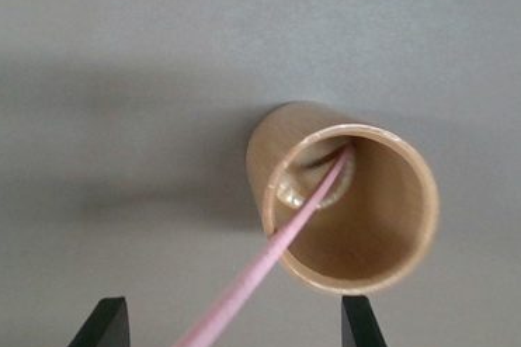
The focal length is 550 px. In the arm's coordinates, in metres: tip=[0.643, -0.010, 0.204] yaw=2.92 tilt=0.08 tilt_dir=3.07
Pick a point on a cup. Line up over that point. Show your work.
Cup: pixel (368, 235)
Spot straight below the gripper: (232, 281)
Error right in the picture ≈ 0.074 m
Error up in the picture ≈ -0.014 m (measured parallel to the ground, though from here the point appears above the landing spot)
Picture right, in the arm's axes = (cos(yaw), sin(yaw)) = (cos(2.92), sin(2.92)) = (-0.976, 0.220)
Picture up, in the arm's axes = (-sin(yaw), cos(yaw)) = (-0.220, -0.976)
Move = error right × picture right + error up × picture up = 0.074 × (-0.976, 0.220) + (-0.014) × (-0.220, -0.976) = (-0.069, 0.030) m
Goal = tip + move = (0.643, -0.010) + (-0.069, 0.030) = (0.574, 0.020) m
Distance to move = √((-0.069)² + 0.030²) = 0.075 m
Already lined up (within 0.02 m)? 0.075 ≥ 0.02, so no
